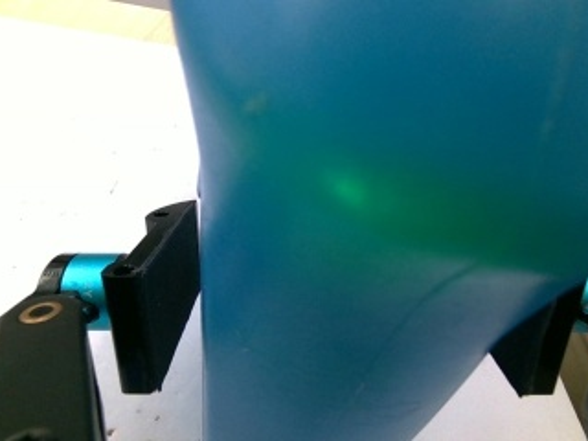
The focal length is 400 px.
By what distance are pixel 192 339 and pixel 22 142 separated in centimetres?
16.9

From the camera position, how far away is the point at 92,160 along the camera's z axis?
24.0cm

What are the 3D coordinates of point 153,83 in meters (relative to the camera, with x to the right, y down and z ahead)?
(-0.109, -0.106, 0.306)

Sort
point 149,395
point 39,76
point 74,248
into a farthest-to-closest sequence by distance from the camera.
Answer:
point 39,76 > point 74,248 > point 149,395

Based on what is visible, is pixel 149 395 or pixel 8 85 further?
pixel 8 85

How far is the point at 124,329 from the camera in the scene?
74 mm

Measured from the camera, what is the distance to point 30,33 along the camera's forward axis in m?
0.326

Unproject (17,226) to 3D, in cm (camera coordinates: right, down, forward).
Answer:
(-14.0, 0.3, 19.9)

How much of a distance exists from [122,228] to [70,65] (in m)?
0.178

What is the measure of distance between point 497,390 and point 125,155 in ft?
0.786

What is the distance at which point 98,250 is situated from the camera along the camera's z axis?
0.197 m

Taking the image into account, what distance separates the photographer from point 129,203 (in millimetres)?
221

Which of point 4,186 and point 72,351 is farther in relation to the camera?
point 4,186

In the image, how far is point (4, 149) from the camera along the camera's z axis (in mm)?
234

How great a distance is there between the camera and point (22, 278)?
180 millimetres

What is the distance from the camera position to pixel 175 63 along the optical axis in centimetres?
33.1

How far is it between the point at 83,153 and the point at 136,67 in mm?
112
